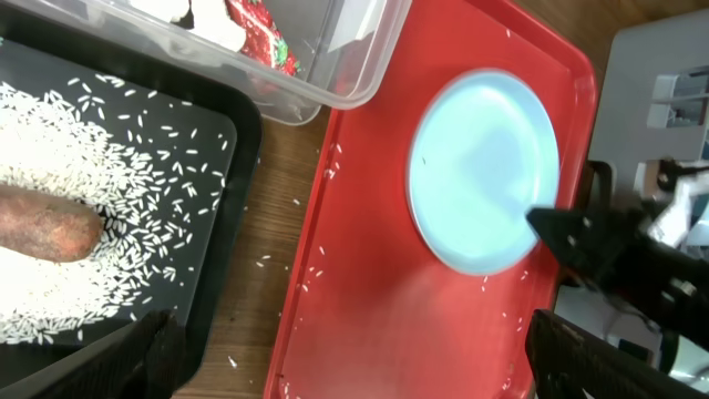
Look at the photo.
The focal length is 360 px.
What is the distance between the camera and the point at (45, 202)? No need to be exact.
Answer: 18 cm
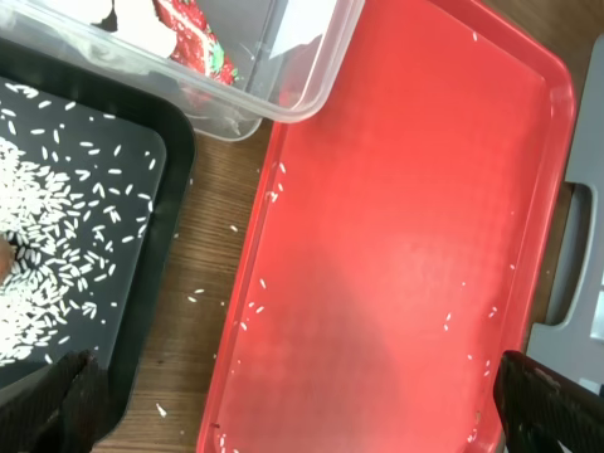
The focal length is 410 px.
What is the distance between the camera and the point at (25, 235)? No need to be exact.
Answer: 22 cm
